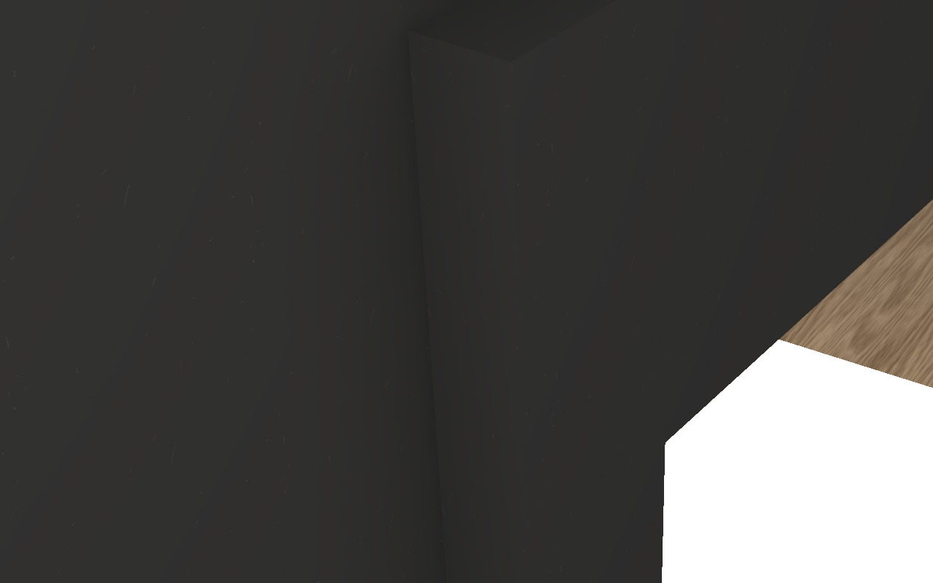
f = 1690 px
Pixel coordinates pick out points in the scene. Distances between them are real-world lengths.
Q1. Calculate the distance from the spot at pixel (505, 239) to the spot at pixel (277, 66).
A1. 2.4 inches

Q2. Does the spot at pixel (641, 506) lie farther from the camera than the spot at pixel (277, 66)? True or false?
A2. true

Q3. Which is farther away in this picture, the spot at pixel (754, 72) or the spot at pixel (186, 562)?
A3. the spot at pixel (754, 72)

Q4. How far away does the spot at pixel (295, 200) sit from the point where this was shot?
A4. 12.4 inches

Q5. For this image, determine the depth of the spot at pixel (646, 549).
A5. 16.7 inches

